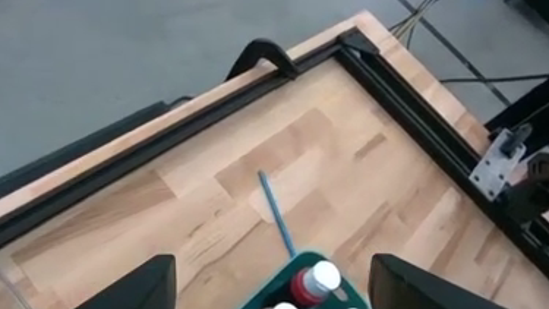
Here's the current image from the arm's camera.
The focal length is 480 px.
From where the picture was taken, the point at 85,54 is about 166 centimeters away.
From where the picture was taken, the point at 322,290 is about 41 centimeters away.
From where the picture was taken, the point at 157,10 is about 195 centimeters away.
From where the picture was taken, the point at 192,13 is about 205 centimeters away.
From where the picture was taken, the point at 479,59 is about 300 centimeters away.
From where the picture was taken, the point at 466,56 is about 295 centimeters away.
